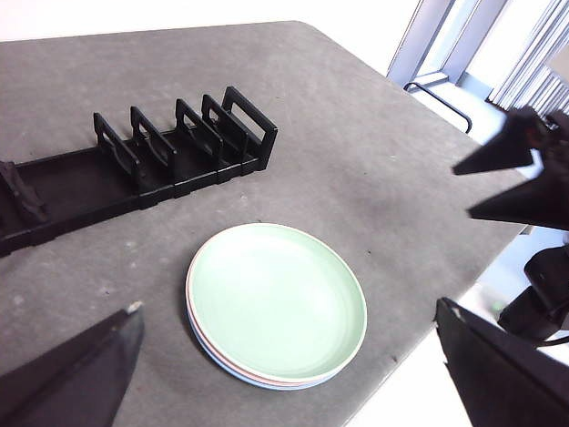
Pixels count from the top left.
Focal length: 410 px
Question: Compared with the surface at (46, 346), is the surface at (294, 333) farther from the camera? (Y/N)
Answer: Y.

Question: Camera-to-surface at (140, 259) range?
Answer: Estimated at 0.482 m.

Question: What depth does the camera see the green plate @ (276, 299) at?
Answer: Looks like 0.490 m.

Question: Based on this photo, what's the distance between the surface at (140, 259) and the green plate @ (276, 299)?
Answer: I get 0.164 m.

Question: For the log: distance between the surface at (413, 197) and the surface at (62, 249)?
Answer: Best guess: 0.549 m.

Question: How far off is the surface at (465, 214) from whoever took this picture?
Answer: It's roughly 0.742 m from the lens.

